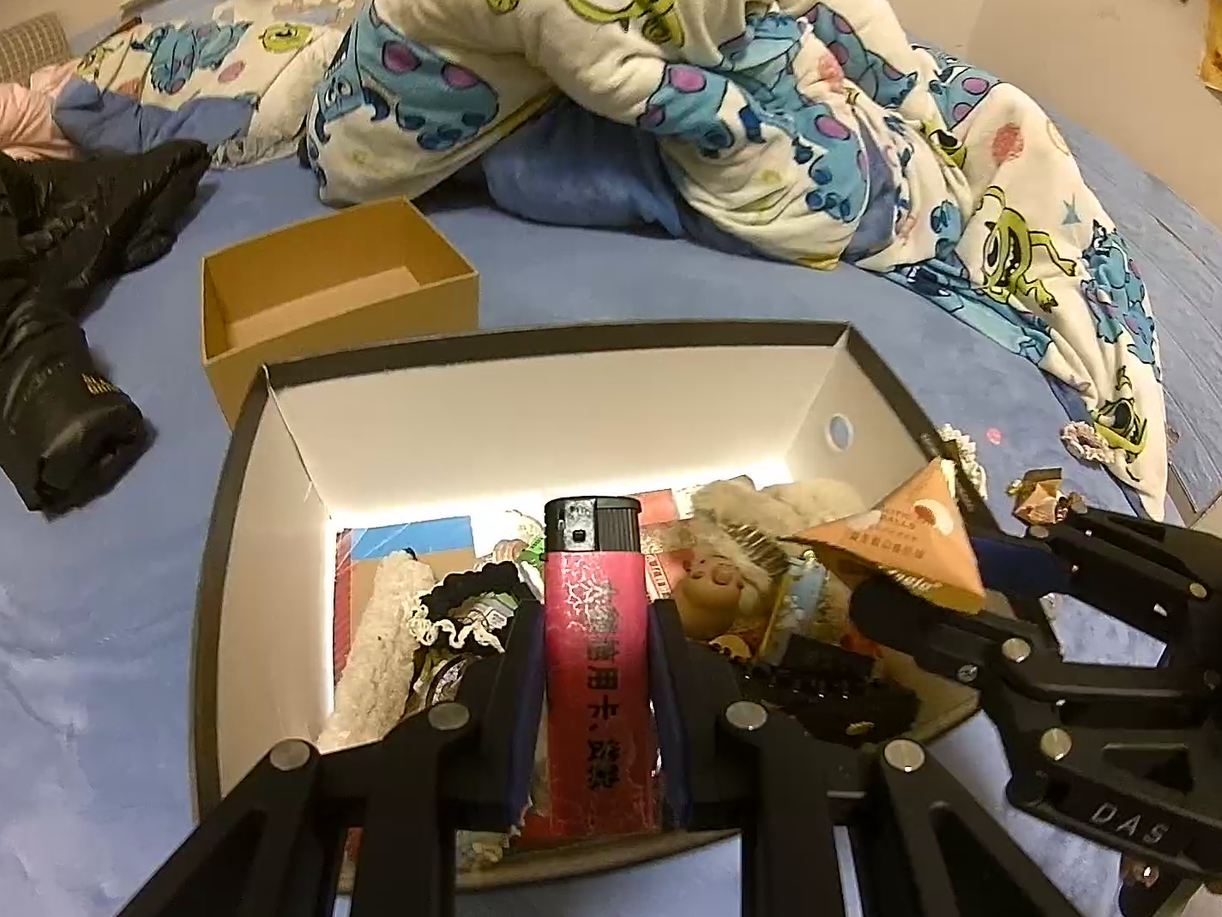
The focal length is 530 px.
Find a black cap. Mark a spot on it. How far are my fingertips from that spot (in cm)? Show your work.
Where the fingertips would meet: at (596, 616), depth: about 13.1 cm
Black cap: at (574, 521), depth: about 11.7 cm
Forward = object depth - fingertip depth = 11.7 - 13.1 = -1.4 cm
Right of the fingertips: about -0.5 cm
Down from the fingertips: about -2.5 cm
Distance = sqrt(forward^2 + right^2 + down^2) = sqrt((-1.4)^2 + (-0.5)^2 + (-2.5)^2) = 2.9 cm
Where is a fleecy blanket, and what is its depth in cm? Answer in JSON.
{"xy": [970, 185], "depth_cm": 52.7}
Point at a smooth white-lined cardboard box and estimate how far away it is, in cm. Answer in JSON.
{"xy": [427, 429], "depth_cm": 25.0}
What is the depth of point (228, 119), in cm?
59.1
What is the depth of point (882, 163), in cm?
48.1
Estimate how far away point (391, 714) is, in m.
0.19
